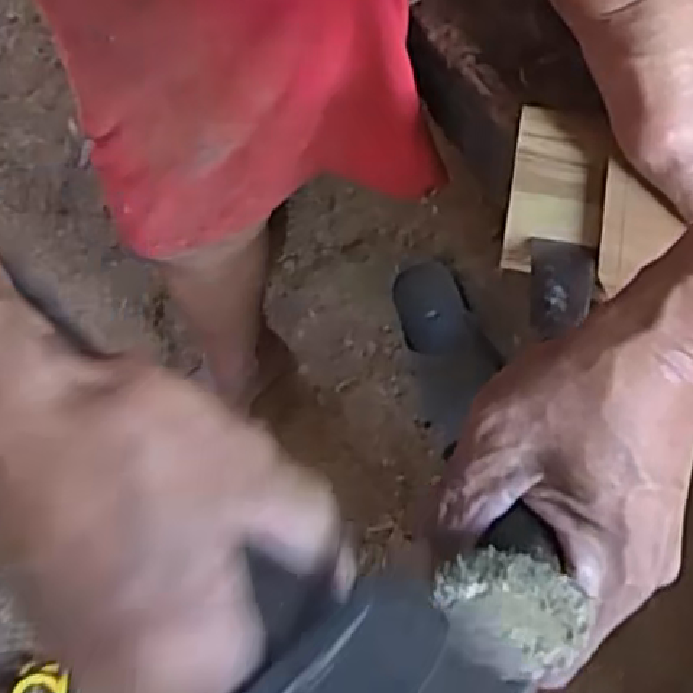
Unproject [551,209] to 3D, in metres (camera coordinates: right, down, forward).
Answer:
(0.110, -0.074, 0.489)

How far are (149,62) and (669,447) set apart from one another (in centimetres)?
40.1

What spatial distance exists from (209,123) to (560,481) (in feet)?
1.23

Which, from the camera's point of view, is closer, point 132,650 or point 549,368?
point 132,650

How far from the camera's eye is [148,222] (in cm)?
70.7

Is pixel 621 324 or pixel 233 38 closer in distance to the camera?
pixel 621 324

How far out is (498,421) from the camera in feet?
1.03

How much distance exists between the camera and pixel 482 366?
1074mm

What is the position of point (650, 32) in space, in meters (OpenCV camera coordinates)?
(0.154, -0.159, 0.449)

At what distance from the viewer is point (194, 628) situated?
0.890ft

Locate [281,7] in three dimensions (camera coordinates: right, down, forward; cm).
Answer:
(-3.6, -18.3, 49.1)

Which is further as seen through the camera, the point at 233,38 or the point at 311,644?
the point at 233,38

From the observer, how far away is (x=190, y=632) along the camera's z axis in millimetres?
270

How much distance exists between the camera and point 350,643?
0.28 m

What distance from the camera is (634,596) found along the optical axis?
303 mm

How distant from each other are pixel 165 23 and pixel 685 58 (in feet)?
0.96

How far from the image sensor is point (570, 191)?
1.607 feet

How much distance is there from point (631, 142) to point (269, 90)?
0.729 feet

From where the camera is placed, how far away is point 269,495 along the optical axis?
0.30 metres

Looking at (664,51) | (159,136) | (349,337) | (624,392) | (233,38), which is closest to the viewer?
(624,392)

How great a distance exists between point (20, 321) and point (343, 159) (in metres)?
0.39

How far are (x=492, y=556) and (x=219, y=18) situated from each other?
1.160ft

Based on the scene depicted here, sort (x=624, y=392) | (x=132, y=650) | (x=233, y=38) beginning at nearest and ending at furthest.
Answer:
(x=132, y=650) → (x=624, y=392) → (x=233, y=38)
